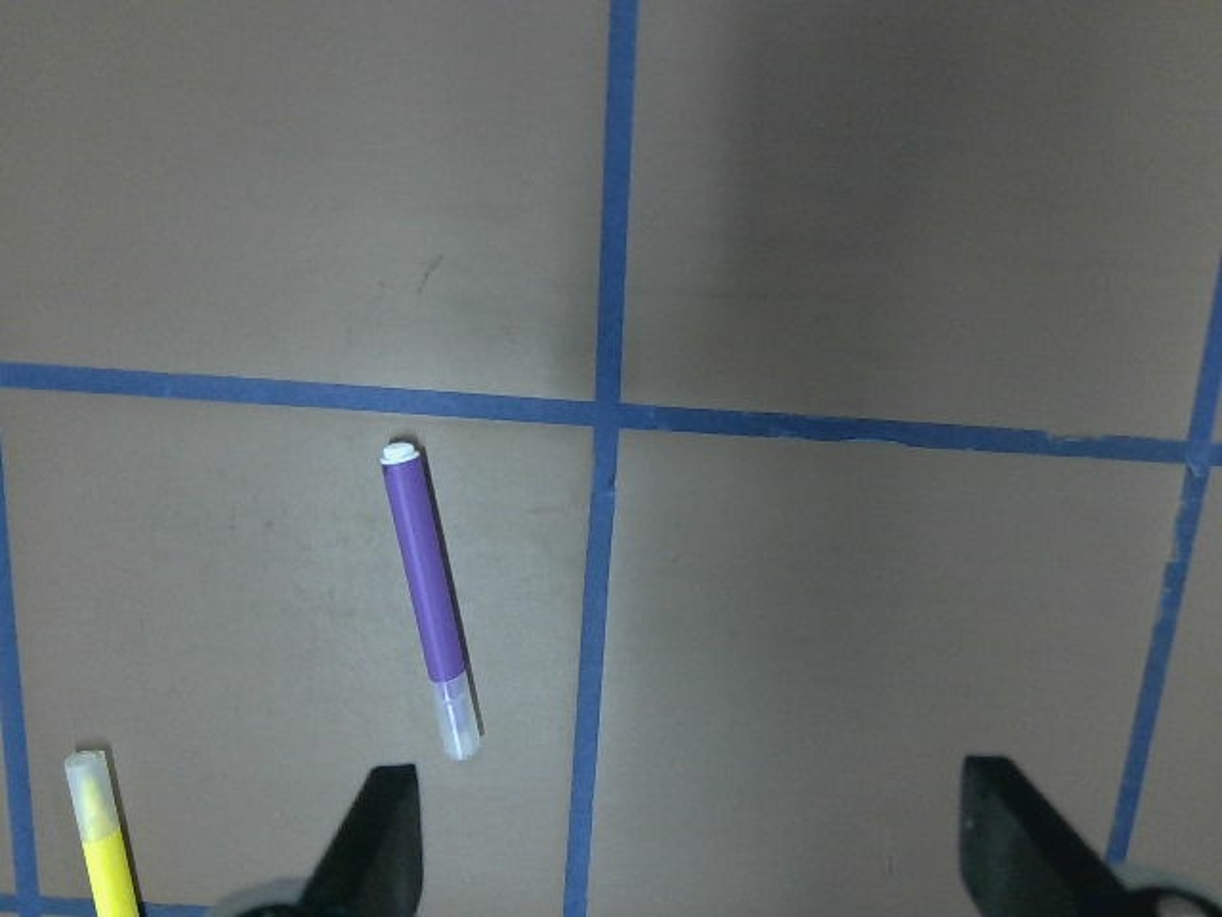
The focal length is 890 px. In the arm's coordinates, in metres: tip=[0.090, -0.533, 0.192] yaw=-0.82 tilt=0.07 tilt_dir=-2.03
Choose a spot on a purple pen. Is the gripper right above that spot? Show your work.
Purple pen: pixel (413, 514)
Where the gripper would land: (637, 515)
Offset right in the picture ≈ -0.087 m
Offset up in the picture ≈ 0.005 m
Picture right, in the arm's axes = (cos(yaw), sin(yaw)) = (cos(-0.82), sin(-0.82)) = (0.682, -0.731)
Picture up, in the arm's axes = (-sin(yaw), cos(yaw)) = (0.731, 0.682)
Move = offset right × picture right + offset up × picture up = -0.087 × (0.682, -0.731) + 0.005 × (0.731, 0.682) = (-0.056, 0.067) m
Target = tip + move = (0.090, -0.533) + (-0.056, 0.067) = (0.034, -0.466) m
Length of the move = √((-0.056)² + 0.067²) = 0.087 m
Lined up (within 0.02 m)? 0.087 ≥ 0.02, so no
